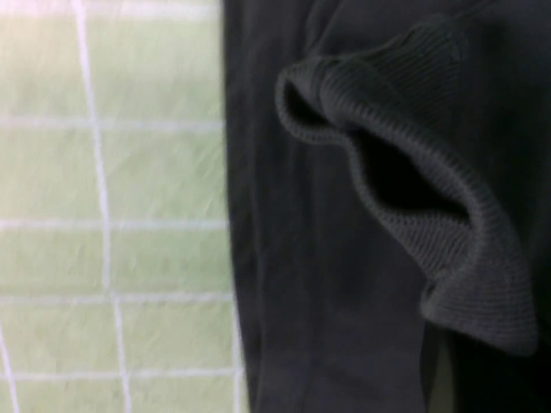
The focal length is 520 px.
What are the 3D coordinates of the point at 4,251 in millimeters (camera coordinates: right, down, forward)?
(-103, 17, 197)

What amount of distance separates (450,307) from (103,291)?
0.148 m

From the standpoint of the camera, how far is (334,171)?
0.630 ft

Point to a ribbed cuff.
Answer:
(420, 229)

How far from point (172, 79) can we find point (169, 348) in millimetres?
112

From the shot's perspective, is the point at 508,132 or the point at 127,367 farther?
the point at 127,367

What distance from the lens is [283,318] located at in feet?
0.696

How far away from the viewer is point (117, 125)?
18.3 centimetres

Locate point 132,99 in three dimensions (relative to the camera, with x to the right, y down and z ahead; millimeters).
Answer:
(-49, -37, 180)

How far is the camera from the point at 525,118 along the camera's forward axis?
0.594 ft

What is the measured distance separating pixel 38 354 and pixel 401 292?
15.2 centimetres

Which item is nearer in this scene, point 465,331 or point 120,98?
point 465,331

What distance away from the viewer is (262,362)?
22.2cm

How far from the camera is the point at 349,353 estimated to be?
8.62 inches

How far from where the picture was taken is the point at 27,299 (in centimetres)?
20.6

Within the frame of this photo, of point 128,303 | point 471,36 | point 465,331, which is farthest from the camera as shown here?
point 128,303

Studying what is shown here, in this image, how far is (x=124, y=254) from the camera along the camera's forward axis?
201mm

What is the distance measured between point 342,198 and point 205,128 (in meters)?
0.057
